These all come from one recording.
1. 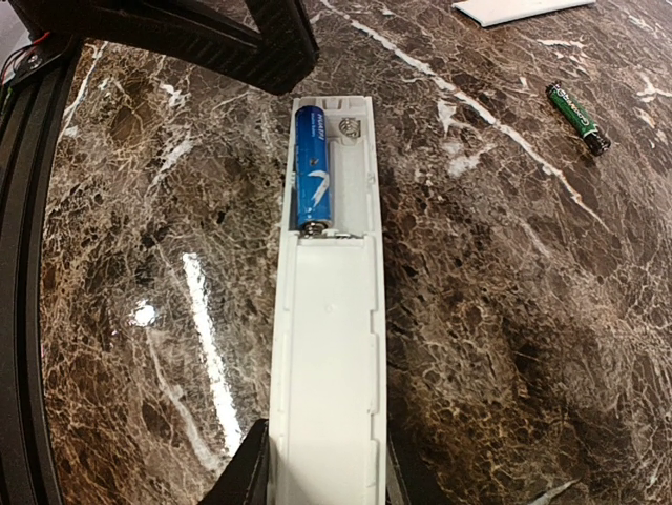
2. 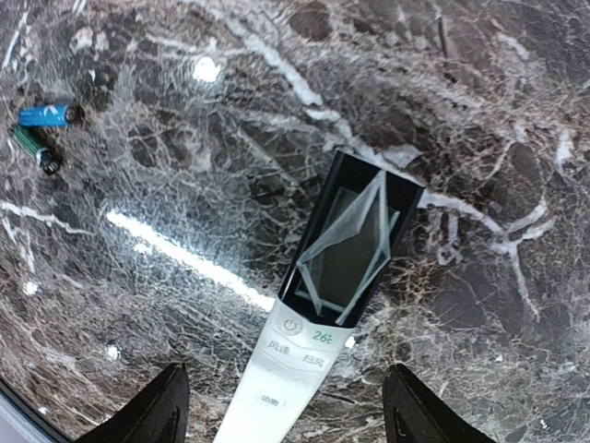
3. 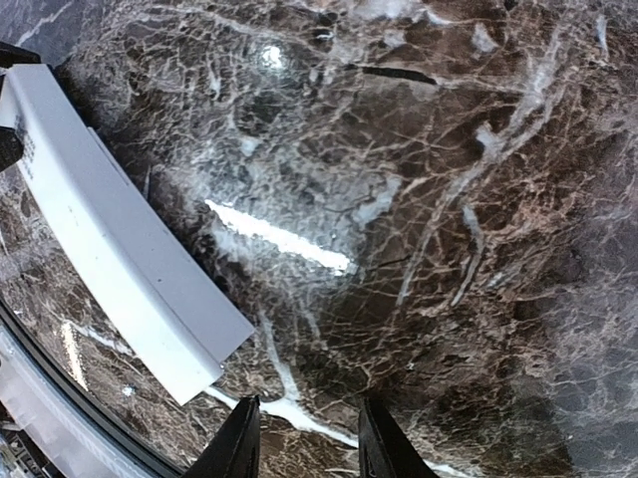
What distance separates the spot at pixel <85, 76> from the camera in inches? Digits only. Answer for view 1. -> 7.8
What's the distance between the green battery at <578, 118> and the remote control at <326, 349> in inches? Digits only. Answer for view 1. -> 6.0
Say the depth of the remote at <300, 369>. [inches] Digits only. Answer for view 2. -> 4.2
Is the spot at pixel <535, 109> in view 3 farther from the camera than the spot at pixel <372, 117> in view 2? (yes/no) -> No.
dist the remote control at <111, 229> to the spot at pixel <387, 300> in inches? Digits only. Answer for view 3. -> 3.2
